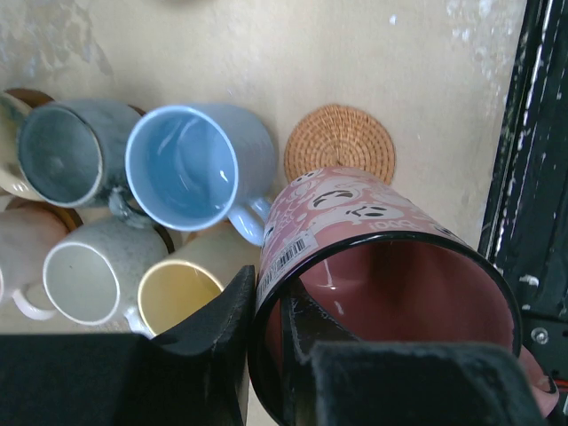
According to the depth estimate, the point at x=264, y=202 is 301 mm from the camera.
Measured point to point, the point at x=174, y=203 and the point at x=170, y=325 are 102 mm apart.
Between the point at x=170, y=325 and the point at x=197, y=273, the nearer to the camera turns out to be the point at x=170, y=325.
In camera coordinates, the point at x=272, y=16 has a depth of 298 mm.
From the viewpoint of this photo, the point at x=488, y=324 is 124 mm away.
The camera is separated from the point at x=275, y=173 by 328 mm.
